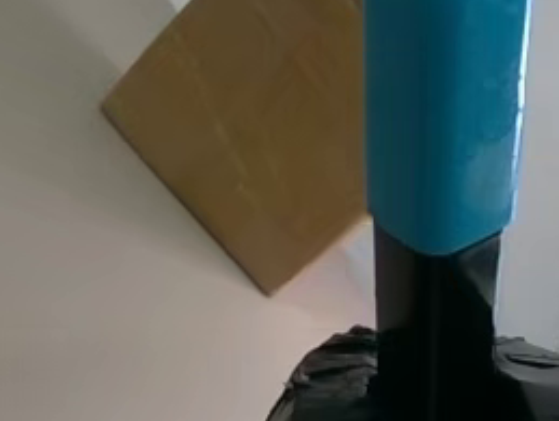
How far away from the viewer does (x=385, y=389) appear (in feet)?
0.257

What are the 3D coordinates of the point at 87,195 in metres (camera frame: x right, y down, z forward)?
(-0.085, -0.006, 0.386)

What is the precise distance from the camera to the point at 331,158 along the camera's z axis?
39.9 centimetres

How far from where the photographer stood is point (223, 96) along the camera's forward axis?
414mm

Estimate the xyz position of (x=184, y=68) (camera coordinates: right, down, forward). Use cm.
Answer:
(-4.5, -6.7, 41.9)

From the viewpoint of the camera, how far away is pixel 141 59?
1.404 ft

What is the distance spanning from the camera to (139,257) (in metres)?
0.381

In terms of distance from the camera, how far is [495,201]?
7.0 centimetres

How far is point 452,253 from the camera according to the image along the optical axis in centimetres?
7.1

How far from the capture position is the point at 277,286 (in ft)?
1.393

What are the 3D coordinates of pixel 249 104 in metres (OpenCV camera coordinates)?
(-0.014, -0.049, 0.409)

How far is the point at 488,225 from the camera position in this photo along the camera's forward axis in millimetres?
71
